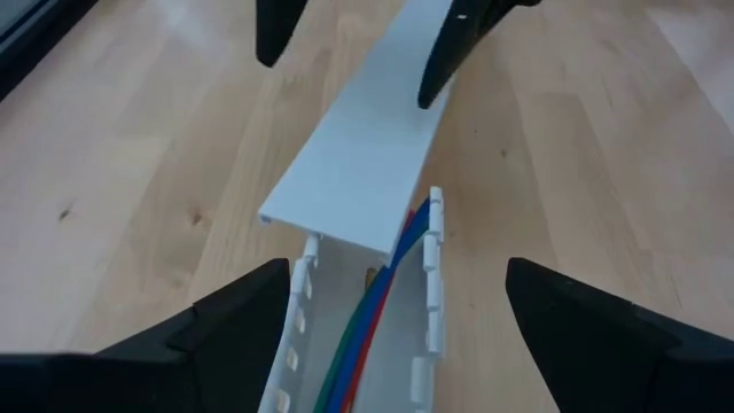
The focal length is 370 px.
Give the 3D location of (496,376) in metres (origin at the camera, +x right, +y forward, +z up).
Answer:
(0.051, 0.147, -0.067)

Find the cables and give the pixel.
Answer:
(376, 316)

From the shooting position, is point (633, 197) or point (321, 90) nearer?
point (633, 197)

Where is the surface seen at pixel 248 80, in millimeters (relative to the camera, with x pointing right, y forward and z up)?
(-83, 253, 88)

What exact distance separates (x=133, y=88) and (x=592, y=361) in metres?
0.29

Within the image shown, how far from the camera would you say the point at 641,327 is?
0.07 meters

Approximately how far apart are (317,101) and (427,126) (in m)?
0.12

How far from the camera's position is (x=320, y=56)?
0.27m

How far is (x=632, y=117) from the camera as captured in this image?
9.25 inches

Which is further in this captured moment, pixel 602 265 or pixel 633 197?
pixel 633 197

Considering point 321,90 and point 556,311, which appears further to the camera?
point 321,90

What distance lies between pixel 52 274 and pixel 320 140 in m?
0.14

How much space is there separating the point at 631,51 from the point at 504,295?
235mm

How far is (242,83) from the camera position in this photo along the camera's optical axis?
0.825 ft

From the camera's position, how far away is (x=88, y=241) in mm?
181

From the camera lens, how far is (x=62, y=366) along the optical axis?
0.04 meters

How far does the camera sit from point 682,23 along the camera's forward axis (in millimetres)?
297

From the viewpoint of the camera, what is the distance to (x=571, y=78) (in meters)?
0.26
